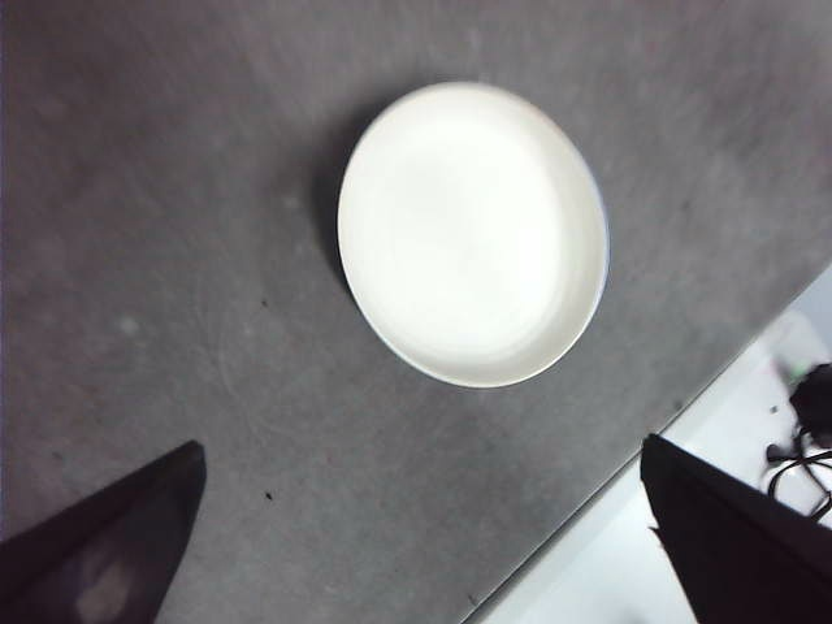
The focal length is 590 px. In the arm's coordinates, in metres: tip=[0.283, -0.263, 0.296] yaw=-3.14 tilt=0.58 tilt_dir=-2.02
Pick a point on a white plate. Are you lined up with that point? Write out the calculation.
White plate: pixel (471, 233)
Going straight down, the gripper lands at: (313, 422)
Offset right in the picture ≈ 0.108 m
Offset up in the picture ≈ 0.133 m
Picture right, in the arm's axes = (cos(yaw), sin(yaw)) = (cos(-3.14), sin(-3.14)) = (-1.000, -0.002)
Picture up, in the arm's axes = (-sin(yaw), cos(yaw)) = (0.002, -1.000)
Move = offset right · picture right + offset up · picture up = 0.108 · (-1.000, -0.002) + 0.133 · (0.002, -1.000) = (-0.108, -0.133) m
Goal = tip + move = (0.283, -0.263) + (-0.108, -0.133) = (0.175, -0.396) m
Length of the move = √((-0.108)² + (-0.133)²) = 0.171 m
Lined up (within 0.02 m)? 0.171 ≥ 0.02, so no
